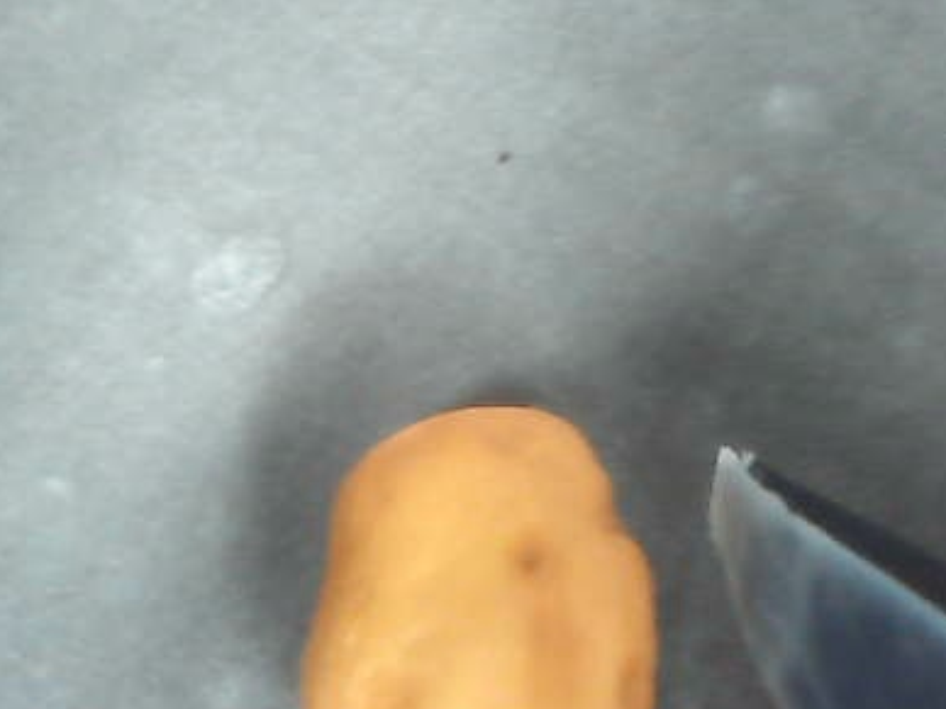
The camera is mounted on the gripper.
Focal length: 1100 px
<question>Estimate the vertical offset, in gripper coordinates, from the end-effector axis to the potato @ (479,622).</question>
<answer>Go 51 millimetres down.</answer>
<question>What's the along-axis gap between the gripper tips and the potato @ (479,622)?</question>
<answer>Approx. 36 millimetres.</answer>
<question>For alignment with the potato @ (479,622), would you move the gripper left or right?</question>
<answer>Pretty sure it's right.</answer>
